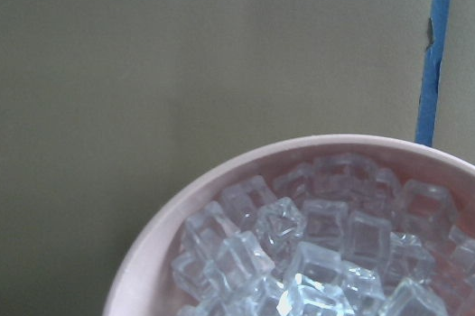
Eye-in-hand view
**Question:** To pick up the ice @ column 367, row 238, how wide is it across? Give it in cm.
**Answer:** 2.2 centimetres.

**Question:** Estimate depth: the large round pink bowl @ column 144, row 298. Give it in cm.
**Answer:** 20.2 centimetres.

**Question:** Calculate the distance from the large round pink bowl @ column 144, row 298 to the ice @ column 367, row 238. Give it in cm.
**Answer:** 11.3 centimetres.

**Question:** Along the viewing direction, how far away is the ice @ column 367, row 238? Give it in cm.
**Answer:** 20.7 centimetres.

